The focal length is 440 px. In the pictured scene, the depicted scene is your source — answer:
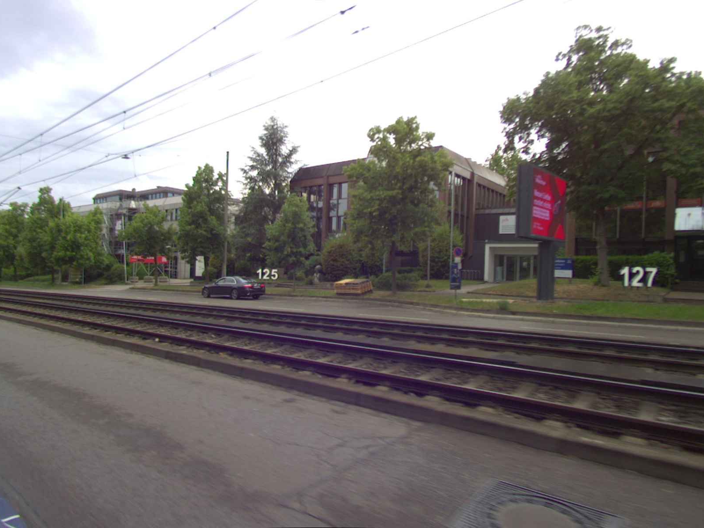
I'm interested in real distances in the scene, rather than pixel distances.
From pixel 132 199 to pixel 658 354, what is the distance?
79303 mm

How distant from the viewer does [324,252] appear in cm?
3560

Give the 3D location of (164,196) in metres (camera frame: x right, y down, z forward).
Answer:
(-29.74, -10.48, 67.67)

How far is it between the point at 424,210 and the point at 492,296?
5.70 metres

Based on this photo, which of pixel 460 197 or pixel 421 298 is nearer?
pixel 421 298

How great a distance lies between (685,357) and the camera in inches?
308

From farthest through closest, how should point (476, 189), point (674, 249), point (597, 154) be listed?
point (476, 189) > point (674, 249) > point (597, 154)

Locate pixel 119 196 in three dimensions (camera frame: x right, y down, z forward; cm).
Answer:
(-3950, -1110, 7194)

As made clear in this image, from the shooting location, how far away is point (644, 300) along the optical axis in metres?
19.6

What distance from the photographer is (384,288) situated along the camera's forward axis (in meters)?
29.9

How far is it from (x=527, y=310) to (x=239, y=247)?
104 ft

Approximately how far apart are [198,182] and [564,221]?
2657 centimetres

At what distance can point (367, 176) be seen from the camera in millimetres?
23923

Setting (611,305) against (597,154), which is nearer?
(611,305)

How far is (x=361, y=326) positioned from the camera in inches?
476

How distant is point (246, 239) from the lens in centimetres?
4683

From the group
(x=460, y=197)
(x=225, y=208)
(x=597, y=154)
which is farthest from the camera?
(x=460, y=197)

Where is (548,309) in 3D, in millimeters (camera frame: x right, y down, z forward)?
(7407, 1685, 17234)

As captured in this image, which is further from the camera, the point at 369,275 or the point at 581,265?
the point at 369,275

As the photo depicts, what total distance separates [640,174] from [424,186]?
935 centimetres

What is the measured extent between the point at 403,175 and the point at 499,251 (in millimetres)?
18345

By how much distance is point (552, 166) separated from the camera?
21.5 metres

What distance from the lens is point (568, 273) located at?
2375cm
